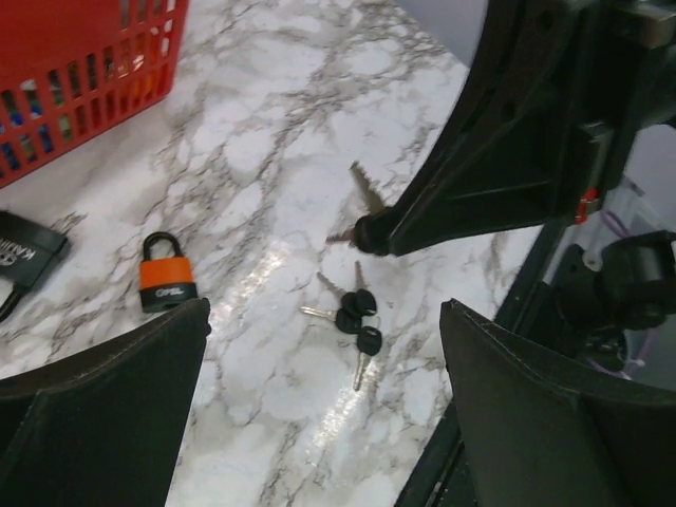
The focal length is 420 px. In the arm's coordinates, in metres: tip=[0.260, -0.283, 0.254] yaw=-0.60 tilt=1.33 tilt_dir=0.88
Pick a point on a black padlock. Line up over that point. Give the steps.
Black padlock: at (32, 248)
Spot straight below the gripper: (240, 392)
Error right in the image: about -0.171 m
Error up in the image: about 0.095 m
Image right, in the arm's axes = (cos(yaw), sin(yaw)) = (cos(-0.60), sin(-0.60)) = (0.825, -0.565)
Image up, in the arm's axes = (-sin(yaw), cos(yaw)) = (0.565, 0.825)
Move = error right * image right + error up * image up = -0.171 * (0.825, -0.565) + 0.095 * (0.565, 0.825) = (-0.087, 0.175) m
Target = tip + move = (0.260, -0.283) + (-0.087, 0.175) = (0.173, -0.108) m
Distance to move = sqrt((-0.087)^2 + 0.175^2) = 0.195 m
Lined up already (within 0.02 m)? 0.195 >= 0.02, so no
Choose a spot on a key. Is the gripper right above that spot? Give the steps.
Key: at (345, 322)
Spot straight below the gripper: (240, 392)
Error right in the image: about 0.094 m
Error up in the image: about 0.069 m
Image right, in the arm's axes = (cos(yaw), sin(yaw)) = (cos(-0.60), sin(-0.60)) = (0.825, -0.565)
Image up, in the arm's axes = (-sin(yaw), cos(yaw)) = (0.565, 0.825)
Move = error right * image right + error up * image up = 0.094 * (0.825, -0.565) + 0.069 * (0.565, 0.825) = (0.117, 0.004) m
Target = tip + move = (0.260, -0.283) + (0.117, 0.004) = (0.377, -0.279) m
Distance to move = sqrt(0.117^2 + 0.004^2) = 0.117 m
Lined up (within 0.02 m)? 0.117 >= 0.02, so no
